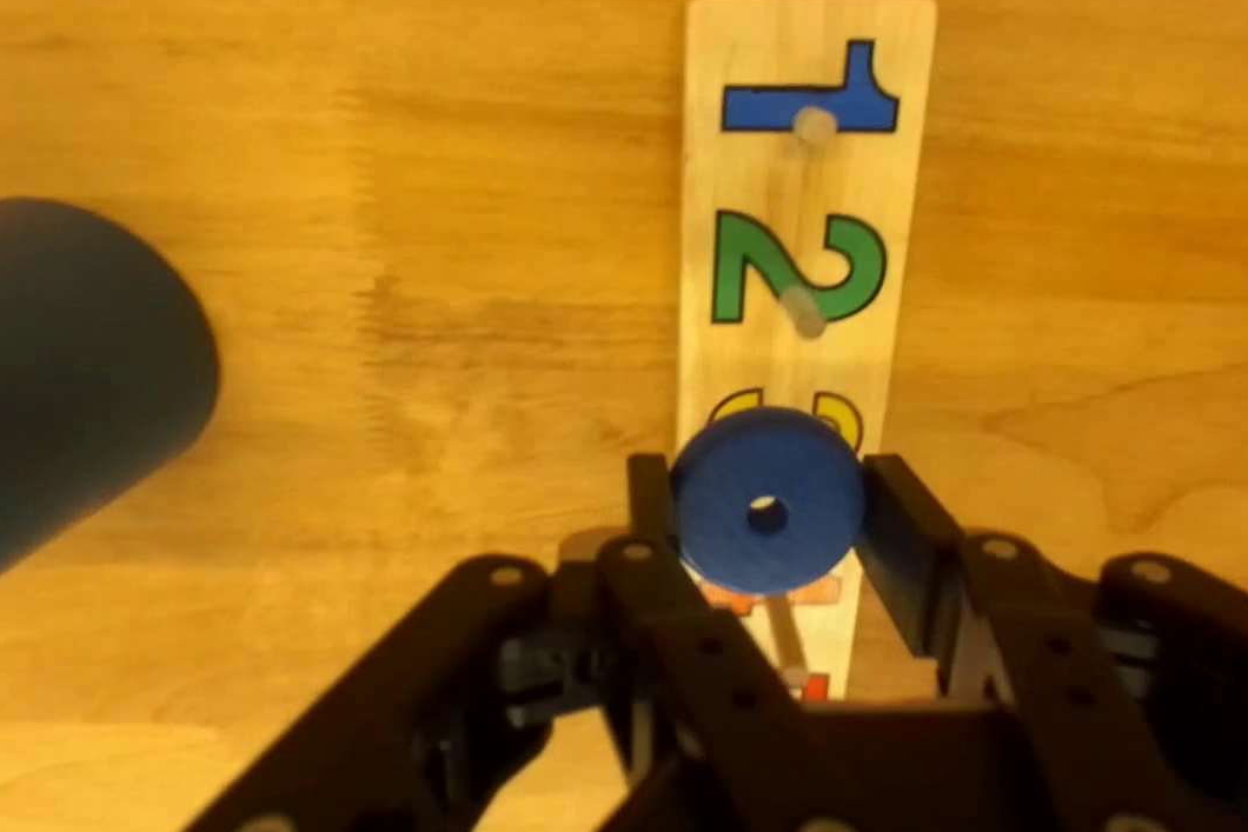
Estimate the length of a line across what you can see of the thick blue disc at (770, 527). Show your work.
Actual span ≈ 3.6 cm
Edge pixels: (766, 405), (773, 595)
Span in the image = √((773 − 766)² + (595 − 405)²) = 190 px
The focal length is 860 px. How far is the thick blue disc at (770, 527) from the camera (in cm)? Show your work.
Depth = focal length × actual span ÷ span in the image = 860 × 3.6 ÷ 190 = 16.3 cm
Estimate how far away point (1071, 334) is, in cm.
22.7
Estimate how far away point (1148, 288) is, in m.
0.222
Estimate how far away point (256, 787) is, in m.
0.081
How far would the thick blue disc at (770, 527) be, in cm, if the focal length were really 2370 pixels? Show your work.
Depth = focal length × actual span ÷ span in the image = 2370 × 3.6 ÷ 190 = 44.9 cm
